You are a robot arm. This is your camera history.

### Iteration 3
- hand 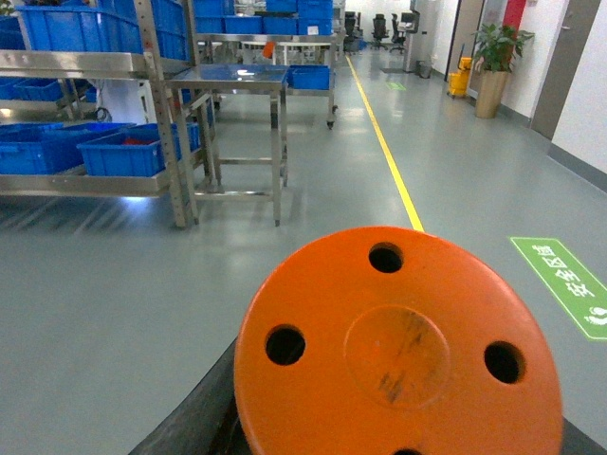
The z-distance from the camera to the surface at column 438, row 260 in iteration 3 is 8.4 centimetres.

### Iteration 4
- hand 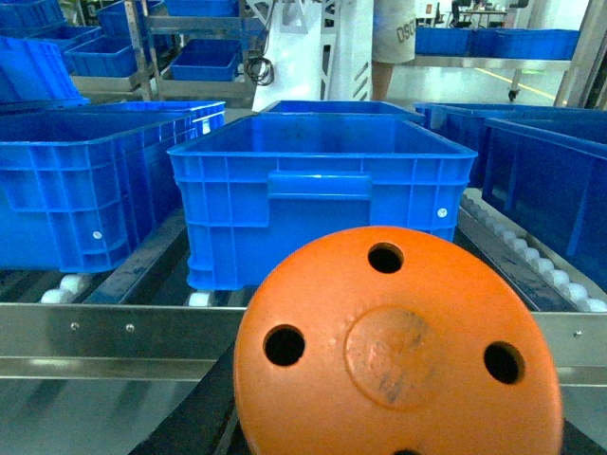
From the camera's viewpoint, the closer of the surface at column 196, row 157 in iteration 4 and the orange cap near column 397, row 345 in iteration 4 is the orange cap near column 397, row 345 in iteration 4.
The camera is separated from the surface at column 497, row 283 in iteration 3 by 8.2 centimetres.
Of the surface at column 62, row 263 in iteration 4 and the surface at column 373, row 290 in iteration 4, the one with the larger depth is the surface at column 62, row 263 in iteration 4.
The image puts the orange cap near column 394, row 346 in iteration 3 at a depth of 7.6 centimetres.
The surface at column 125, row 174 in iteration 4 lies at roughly 50.1 centimetres from the camera.
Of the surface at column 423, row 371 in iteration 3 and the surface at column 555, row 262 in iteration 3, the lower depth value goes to the surface at column 423, row 371 in iteration 3.
